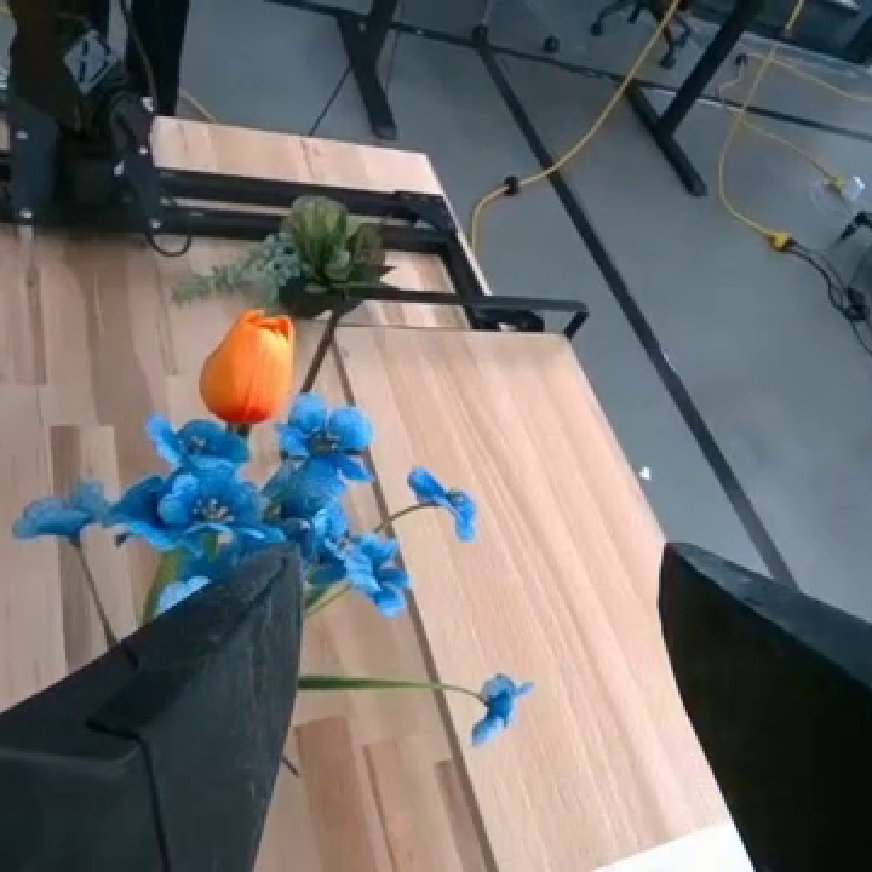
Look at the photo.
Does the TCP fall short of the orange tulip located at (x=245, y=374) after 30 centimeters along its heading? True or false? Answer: False.
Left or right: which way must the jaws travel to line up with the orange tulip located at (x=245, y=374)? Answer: Left, as far as I can tell.
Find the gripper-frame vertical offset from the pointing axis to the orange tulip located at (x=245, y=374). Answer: It's 2.5 centimeters down in the gripper's frame.
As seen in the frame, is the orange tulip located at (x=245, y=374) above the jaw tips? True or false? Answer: True.
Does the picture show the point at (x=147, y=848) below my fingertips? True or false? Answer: True.
